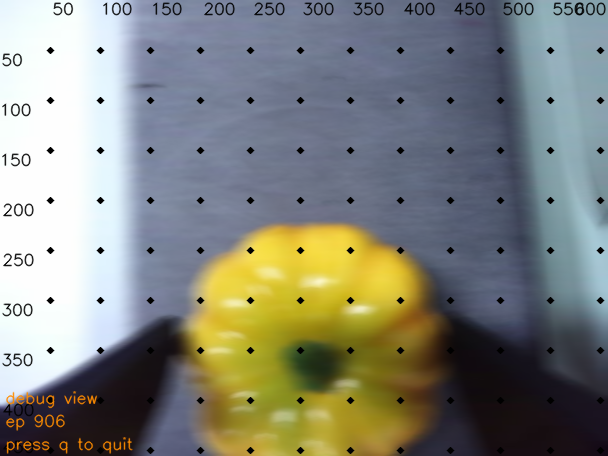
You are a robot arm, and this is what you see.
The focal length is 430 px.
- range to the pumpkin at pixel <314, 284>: 4.1 inches
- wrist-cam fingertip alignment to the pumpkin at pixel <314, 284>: Left: 0.0 inches and up: 0.8 inches
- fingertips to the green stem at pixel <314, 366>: 1.0 inches
